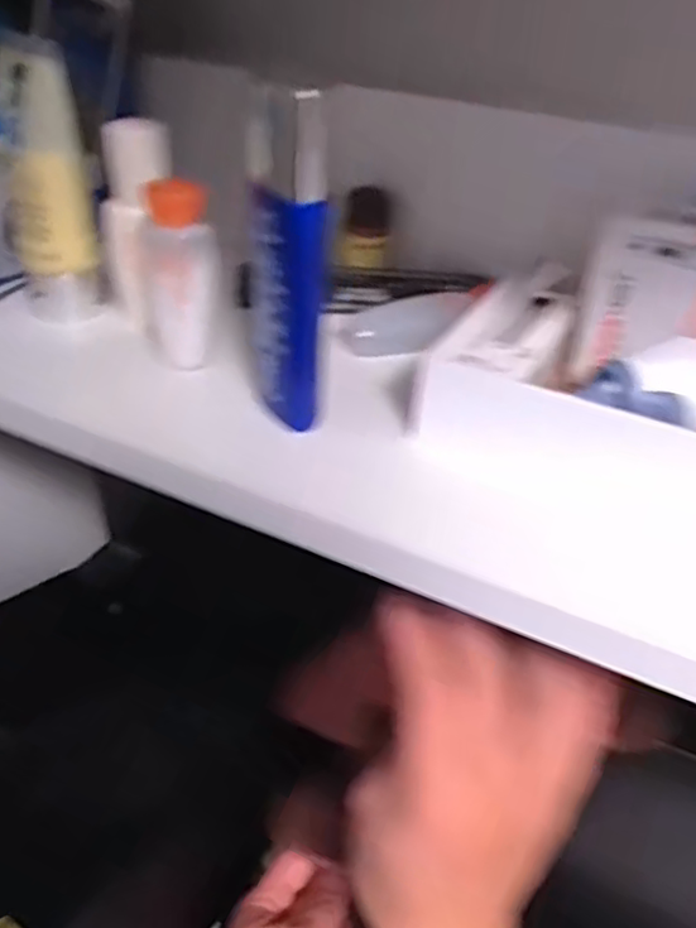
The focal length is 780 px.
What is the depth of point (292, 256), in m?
0.24
